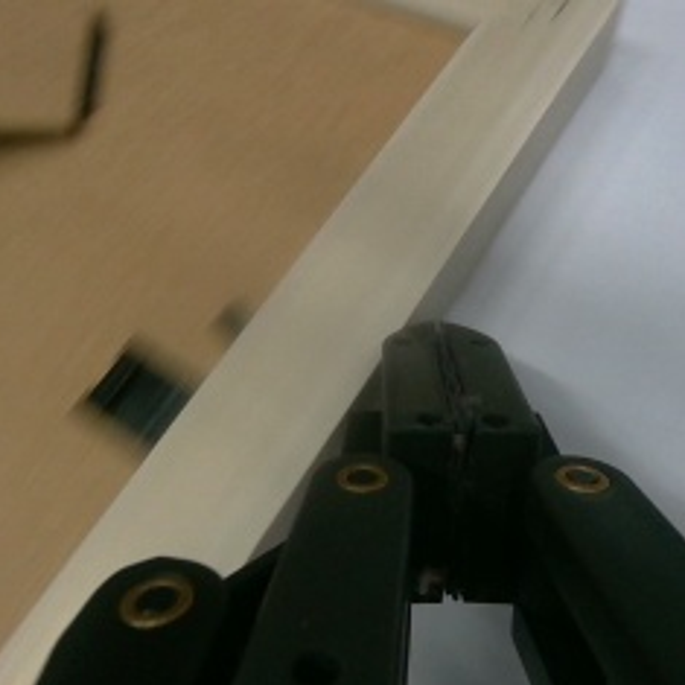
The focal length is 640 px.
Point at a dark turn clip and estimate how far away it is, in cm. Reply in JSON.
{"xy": [126, 386], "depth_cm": 10.6}
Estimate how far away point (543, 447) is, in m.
0.078
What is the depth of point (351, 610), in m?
0.053
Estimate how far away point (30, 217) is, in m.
0.123
